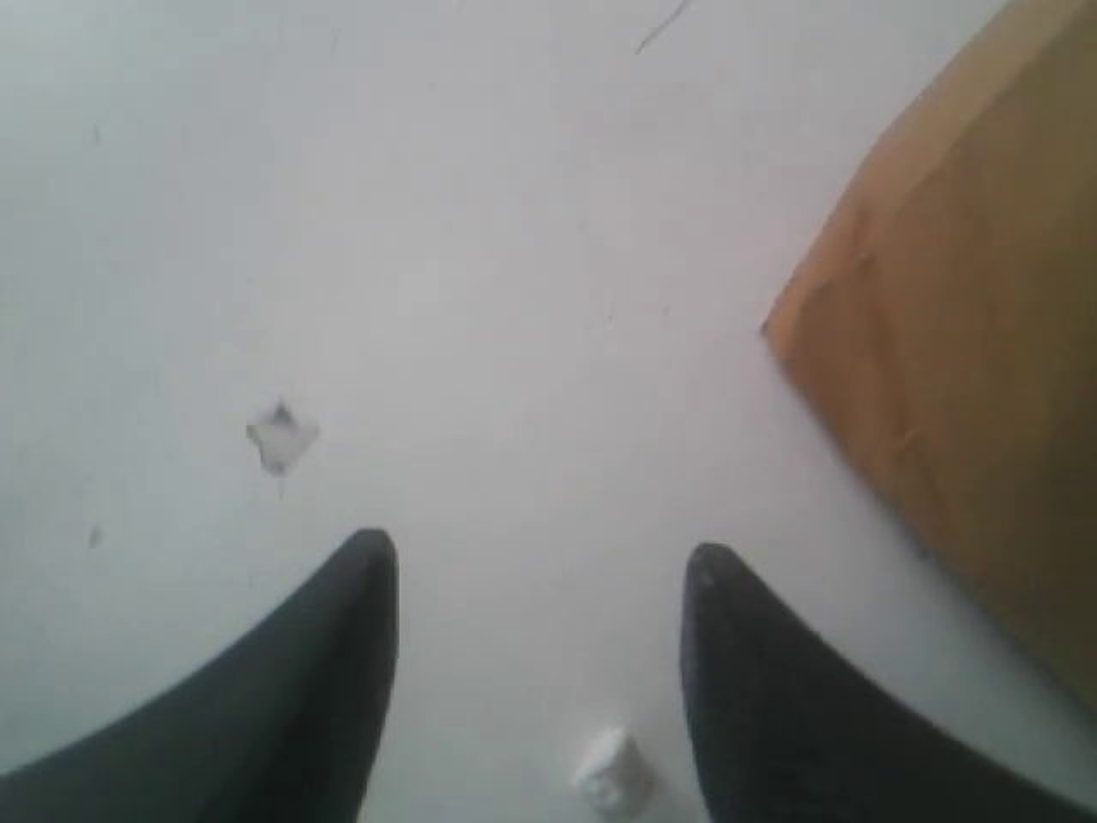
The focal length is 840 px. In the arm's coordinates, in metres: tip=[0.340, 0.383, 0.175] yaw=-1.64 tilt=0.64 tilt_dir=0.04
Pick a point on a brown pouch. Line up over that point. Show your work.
Brown pouch: at (931, 326)
Spot straight below the gripper: (571, 611)
Error right in the image ≈ 0.089 m
Error up in the image ≈ 0.067 m
Image right, in the arm's axes = (cos(yaw), sin(yaw)) = (cos(-1.64), sin(-1.64)) = (-0.069, -0.998)
Image up, in the arm's axes = (-sin(yaw), cos(yaw)) = (0.998, -0.069)
Move = error right * image right + error up * image up = 0.089 * (-0.069, -0.998) + 0.067 * (0.998, -0.069) = (0.061, -0.093) m
Target = tip + move = (0.340, 0.383) + (0.061, -0.093) = (0.401, 0.290) m
Length of the move = sqrt(0.061^2 + (-0.093)^2) = 0.111 m
Lined up before the move (within 0.02 m)? 0.111 >= 0.02, so no
